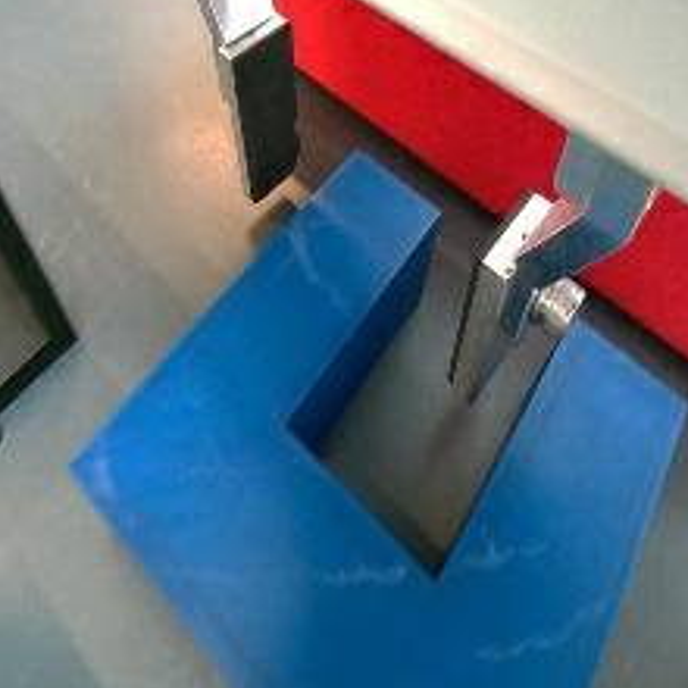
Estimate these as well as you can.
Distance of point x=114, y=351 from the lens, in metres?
Around 0.146 m
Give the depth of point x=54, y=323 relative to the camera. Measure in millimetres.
Around 138 mm
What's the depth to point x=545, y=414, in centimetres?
Around 11.2 cm
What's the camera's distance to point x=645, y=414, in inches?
Around 4.4 in
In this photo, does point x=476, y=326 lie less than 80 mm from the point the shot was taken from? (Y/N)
N
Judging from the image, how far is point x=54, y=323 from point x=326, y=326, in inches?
Around 3.2 in
